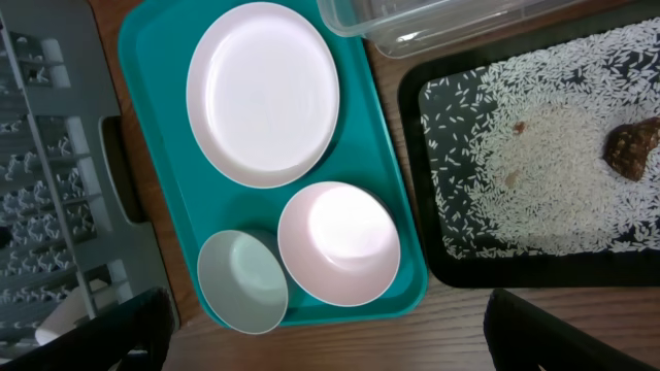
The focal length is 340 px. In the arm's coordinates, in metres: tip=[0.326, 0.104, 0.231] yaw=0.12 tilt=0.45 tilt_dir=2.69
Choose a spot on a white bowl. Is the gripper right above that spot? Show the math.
White bowl: pixel (337, 236)
Spot straight below the gripper: (425, 178)
Error right in the picture ≈ -0.085 m
Error up in the picture ≈ -0.067 m
Picture right, in the arm's axes = (cos(yaw), sin(yaw)) = (cos(0.12), sin(0.12)) = (0.993, 0.120)
Picture up, in the arm's axes = (-sin(yaw), cos(yaw)) = (-0.120, 0.993)
Move = error right × picture right + error up × picture up = -0.085 × (0.993, 0.120) + (-0.067) × (-0.120, 0.993) = (-0.076, -0.077) m
New position = tip + move = (0.326, 0.104) + (-0.076, -0.077) = (0.250, 0.027) m
Distance to move = √((-0.076)² + (-0.077)²) = 0.108 m
Lined up (within 0.02 m)? 0.108 ≥ 0.02, so no
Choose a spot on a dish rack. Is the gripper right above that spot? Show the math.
Dish rack: pixel (74, 238)
Spot straight below the gripper: (425, 178)
Error right in the picture ≈ -0.385 m
Error up in the picture ≈ -0.086 m
Picture right, in the arm's axes = (cos(yaw), sin(yaw)) = (cos(0.12), sin(0.12)) = (0.993, 0.120)
Picture up, in the arm's axes = (-sin(yaw), cos(yaw)) = (-0.120, 0.993)
Move = error right × picture right + error up × picture up = -0.385 × (0.993, 0.120) + (-0.086) × (-0.120, 0.993) = (-0.372, -0.132) m
New position = tip + move = (0.326, 0.104) + (-0.372, -0.132) = (-0.046, -0.028) m
Distance to move = √((-0.372)² + (-0.132)²) = 0.395 m
Lined up (within 0.02 m)? 0.395 ≥ 0.02, so no
